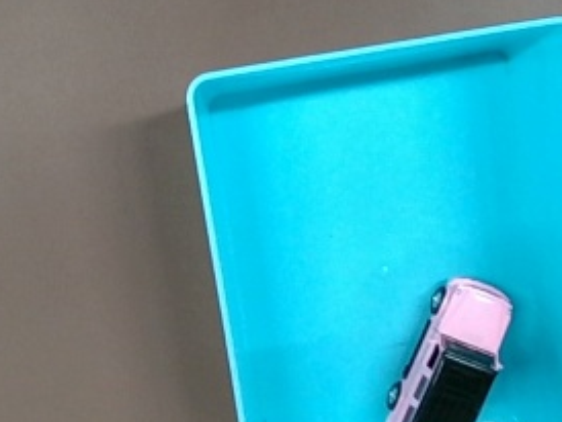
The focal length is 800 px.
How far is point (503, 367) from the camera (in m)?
0.596
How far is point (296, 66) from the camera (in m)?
0.487
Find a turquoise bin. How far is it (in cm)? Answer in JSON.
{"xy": [376, 173], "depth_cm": 57.9}
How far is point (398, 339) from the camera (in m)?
0.596
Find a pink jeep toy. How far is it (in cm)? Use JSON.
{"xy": [435, 402], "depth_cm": 54.7}
